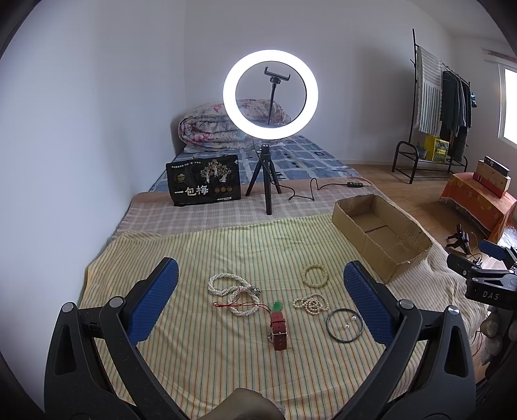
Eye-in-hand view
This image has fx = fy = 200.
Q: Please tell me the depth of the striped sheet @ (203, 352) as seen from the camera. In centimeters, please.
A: 24.0cm
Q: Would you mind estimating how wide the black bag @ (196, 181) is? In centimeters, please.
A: 14.4cm
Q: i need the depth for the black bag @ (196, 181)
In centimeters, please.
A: 60.9cm
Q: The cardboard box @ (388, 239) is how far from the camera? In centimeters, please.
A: 44.9cm
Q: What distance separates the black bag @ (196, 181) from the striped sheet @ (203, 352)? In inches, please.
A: 19.4in
